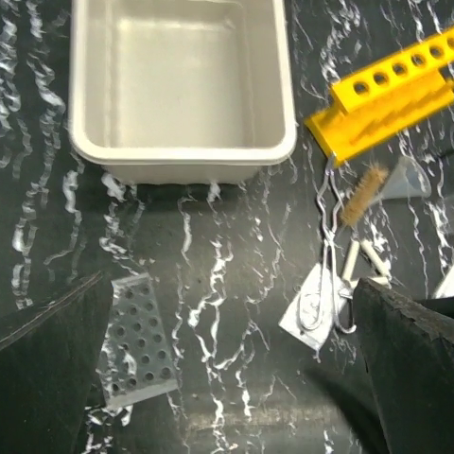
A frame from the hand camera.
Prompt: If a pan meant to centre the tan stick at 364,194 went the right way but far too far, which edge of the view would the tan stick at 364,194 drift toward, right or left?
A. left B. right
Response: A

Prompt: If the image were rotated by four quarter turns, would the white triangle at 366,260 sit on the right or left?
A. right B. left
Response: A

Prompt: Would it be wrong to say the gripper is to the right of the white triangle at 366,260 in the wrist camera image?
A. yes B. no
Response: A

